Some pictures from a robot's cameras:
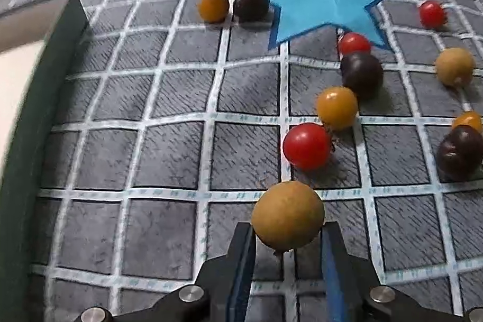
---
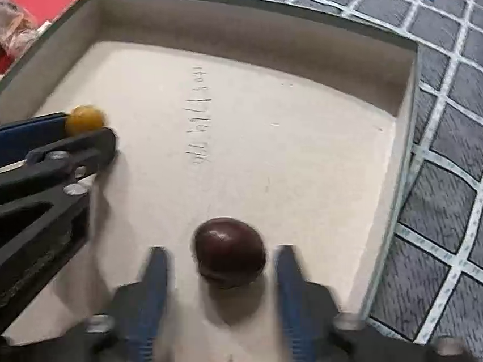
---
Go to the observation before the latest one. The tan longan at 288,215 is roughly 27 mm across.
